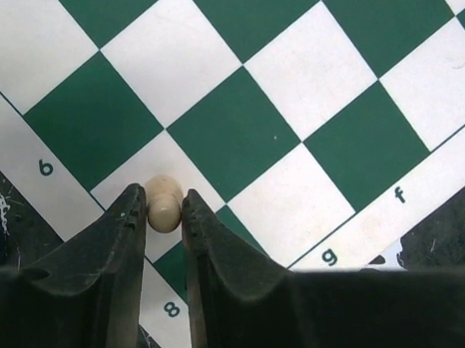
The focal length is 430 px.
Question: Please report the distance between the lens and the small cream pawn @ (163, 190). Tell me briefly.
Answer: I'd say 15.1 centimeters.

